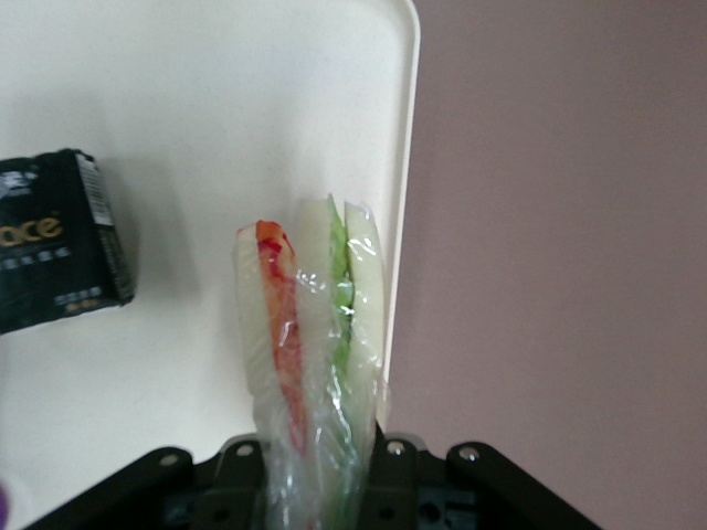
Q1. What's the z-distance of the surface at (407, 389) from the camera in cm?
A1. 25.1 centimetres

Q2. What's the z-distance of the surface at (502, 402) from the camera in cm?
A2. 26.5 centimetres

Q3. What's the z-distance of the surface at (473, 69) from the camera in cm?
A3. 24.8 centimetres

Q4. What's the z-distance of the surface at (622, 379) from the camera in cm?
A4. 28.2 centimetres

